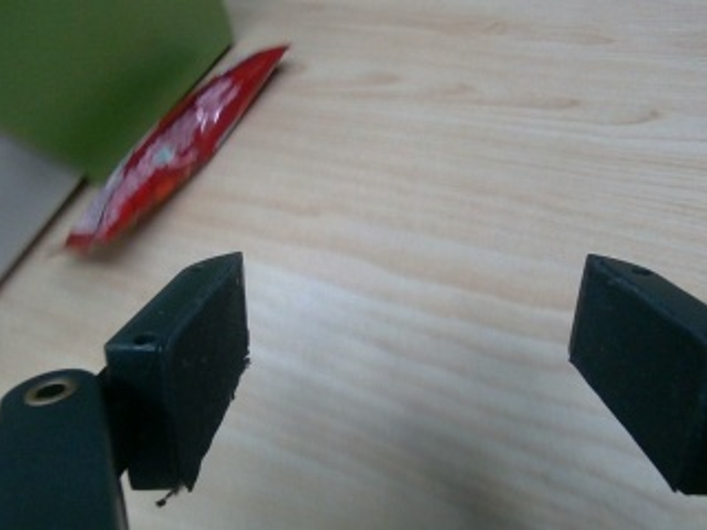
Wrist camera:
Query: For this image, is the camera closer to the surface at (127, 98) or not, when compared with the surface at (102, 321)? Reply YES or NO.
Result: NO.
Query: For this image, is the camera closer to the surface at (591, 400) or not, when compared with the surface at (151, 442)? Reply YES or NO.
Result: NO.
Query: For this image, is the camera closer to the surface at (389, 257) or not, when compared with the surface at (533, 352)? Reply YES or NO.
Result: NO.
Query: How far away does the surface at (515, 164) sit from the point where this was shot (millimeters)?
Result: 192
